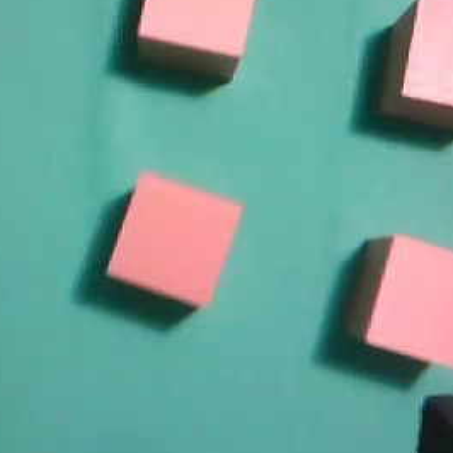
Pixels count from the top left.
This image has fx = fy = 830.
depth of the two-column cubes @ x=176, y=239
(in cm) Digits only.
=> 23.2
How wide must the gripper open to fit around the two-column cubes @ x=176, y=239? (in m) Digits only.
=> 0.031
